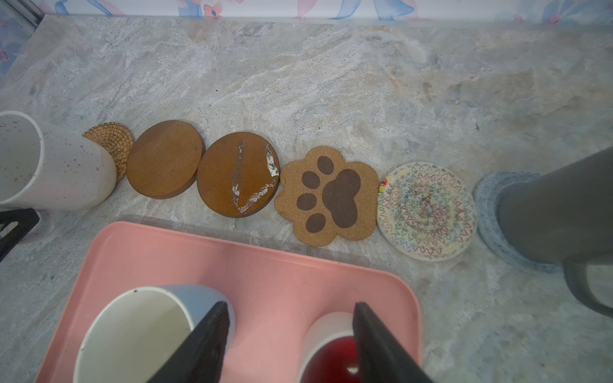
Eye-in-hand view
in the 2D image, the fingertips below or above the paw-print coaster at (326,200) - Below
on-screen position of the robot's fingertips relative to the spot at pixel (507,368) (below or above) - Above
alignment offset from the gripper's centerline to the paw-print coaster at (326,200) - Right: 40 mm and down: 40 mm
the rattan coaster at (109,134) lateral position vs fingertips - Left: 285 mm
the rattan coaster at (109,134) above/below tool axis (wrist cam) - Up: 13 mm
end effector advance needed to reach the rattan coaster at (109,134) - 269 mm
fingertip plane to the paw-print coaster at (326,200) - 171 mm
